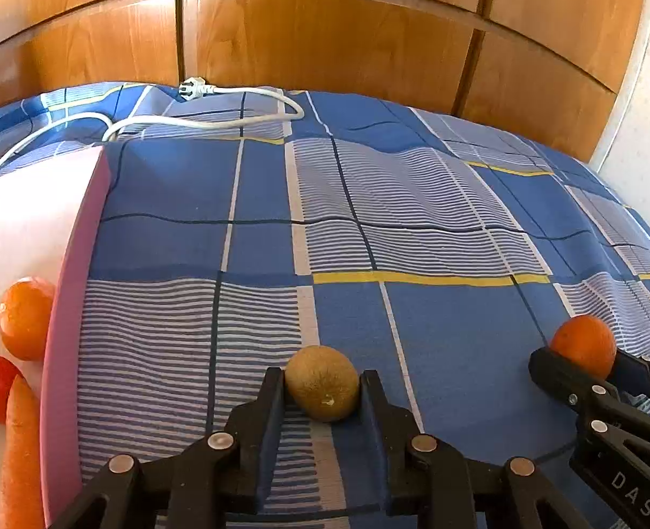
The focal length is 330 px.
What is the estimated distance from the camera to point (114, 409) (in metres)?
0.10

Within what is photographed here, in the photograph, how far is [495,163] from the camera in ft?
1.03

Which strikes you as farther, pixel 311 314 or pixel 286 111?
pixel 286 111

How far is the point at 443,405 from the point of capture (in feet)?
0.39

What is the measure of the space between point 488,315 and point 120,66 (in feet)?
1.57

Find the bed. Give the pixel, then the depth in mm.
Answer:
(430, 219), 215 mm

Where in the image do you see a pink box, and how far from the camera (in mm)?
(71,327), 106 mm

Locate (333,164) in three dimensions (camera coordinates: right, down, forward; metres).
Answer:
(0.007, -0.077, 0.247)

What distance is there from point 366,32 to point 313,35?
68mm

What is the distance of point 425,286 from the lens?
0.17 m

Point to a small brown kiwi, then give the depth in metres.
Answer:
(322,383), 0.105 metres

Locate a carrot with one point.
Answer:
(20, 461)

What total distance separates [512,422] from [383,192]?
6.67 inches

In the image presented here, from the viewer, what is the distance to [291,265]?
16.8 centimetres

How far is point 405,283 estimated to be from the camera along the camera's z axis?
16.9 centimetres

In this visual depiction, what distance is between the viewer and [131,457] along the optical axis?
61mm

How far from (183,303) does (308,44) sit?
0.36 metres

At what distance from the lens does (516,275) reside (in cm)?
18.6

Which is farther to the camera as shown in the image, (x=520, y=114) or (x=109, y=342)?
(x=520, y=114)

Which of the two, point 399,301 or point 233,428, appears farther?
point 399,301

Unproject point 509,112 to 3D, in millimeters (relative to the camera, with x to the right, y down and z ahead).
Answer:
(301, -255, 437)
